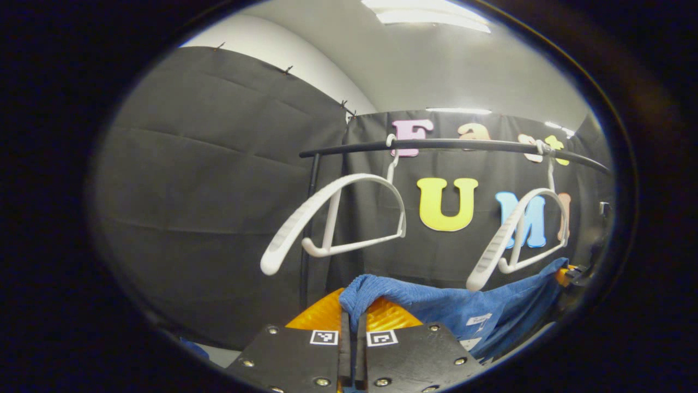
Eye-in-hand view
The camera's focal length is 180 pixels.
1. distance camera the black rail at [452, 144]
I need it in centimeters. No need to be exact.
~23 centimeters
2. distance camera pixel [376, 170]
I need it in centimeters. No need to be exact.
~107 centimeters
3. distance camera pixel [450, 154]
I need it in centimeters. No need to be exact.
~85 centimeters
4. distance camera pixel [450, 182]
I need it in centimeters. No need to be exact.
~80 centimeters
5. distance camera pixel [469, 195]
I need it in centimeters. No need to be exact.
~71 centimeters
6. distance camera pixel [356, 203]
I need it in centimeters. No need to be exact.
~99 centimeters
